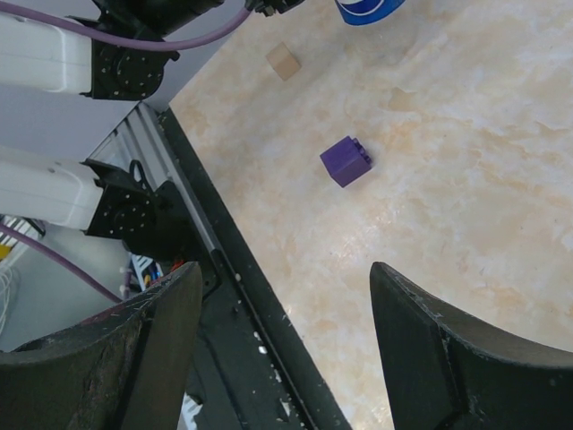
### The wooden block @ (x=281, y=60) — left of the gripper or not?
yes

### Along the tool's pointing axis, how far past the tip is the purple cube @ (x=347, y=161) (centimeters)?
22.0 cm

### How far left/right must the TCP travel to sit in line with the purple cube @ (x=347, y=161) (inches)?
2.2 in right

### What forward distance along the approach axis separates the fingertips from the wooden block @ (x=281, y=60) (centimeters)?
40.0 cm

